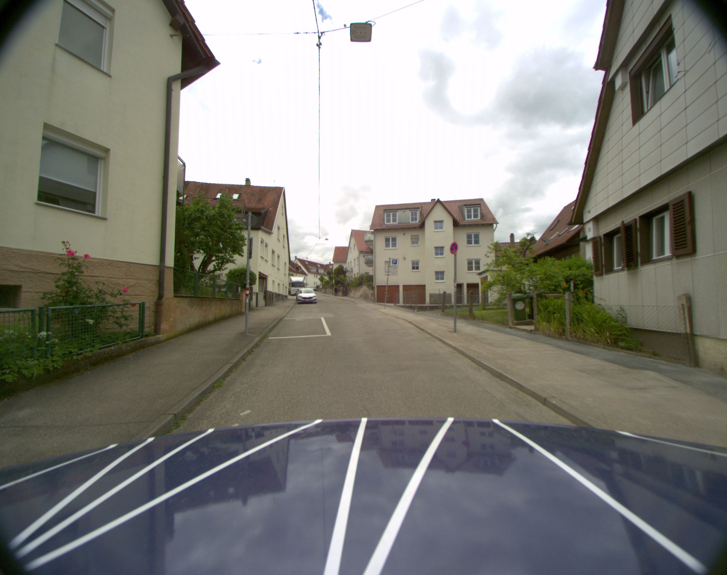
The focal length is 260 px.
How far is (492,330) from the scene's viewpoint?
9.41 m

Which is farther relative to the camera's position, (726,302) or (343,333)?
(343,333)

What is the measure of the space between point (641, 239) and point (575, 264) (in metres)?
7.45

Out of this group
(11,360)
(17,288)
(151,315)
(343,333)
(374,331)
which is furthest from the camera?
(374,331)

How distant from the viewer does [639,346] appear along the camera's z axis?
5.54 metres

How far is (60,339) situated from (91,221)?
98.6 inches

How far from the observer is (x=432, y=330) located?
1027 centimetres

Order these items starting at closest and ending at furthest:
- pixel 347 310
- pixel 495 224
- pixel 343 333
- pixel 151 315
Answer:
1. pixel 151 315
2. pixel 343 333
3. pixel 347 310
4. pixel 495 224

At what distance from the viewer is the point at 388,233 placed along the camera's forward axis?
28363 millimetres

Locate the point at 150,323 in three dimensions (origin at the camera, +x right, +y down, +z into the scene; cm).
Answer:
(-485, 75, 578)

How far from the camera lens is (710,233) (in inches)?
154

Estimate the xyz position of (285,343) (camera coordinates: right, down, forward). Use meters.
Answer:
(-2.39, 1.59, 7.71)

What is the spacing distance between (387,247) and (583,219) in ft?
72.8

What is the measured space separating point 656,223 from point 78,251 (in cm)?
1146

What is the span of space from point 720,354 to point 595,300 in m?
3.72

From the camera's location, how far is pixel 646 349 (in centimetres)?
529

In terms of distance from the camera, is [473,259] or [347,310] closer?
[347,310]

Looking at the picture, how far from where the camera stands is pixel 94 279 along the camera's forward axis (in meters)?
5.06

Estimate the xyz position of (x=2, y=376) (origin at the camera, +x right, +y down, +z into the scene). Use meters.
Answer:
(-4.34, 1.04, 3.06)

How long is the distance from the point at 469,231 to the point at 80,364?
28529 millimetres

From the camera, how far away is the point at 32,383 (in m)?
3.25

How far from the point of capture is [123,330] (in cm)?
511
